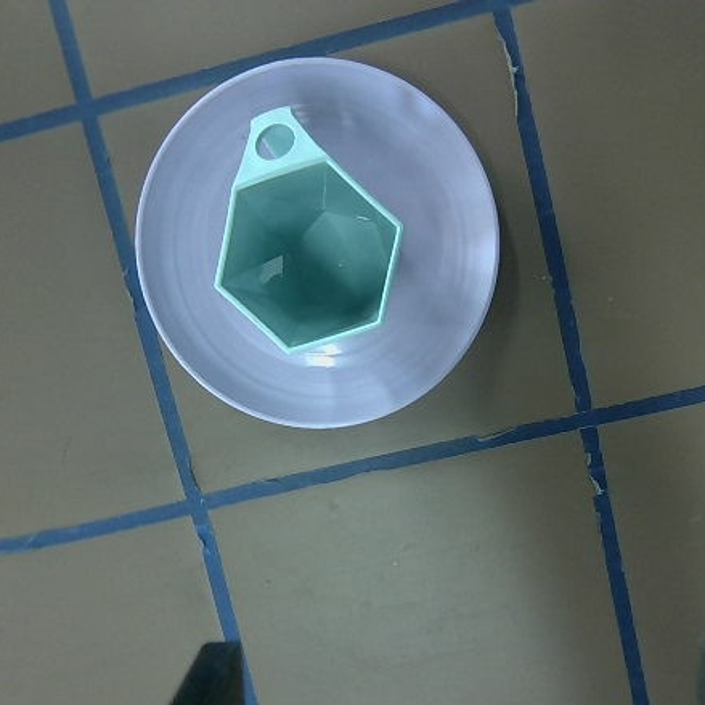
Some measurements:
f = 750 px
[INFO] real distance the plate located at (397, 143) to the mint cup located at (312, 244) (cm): 7.4
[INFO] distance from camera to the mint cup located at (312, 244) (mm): 432
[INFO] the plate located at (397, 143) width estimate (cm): 20.0
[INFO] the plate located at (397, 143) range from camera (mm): 416
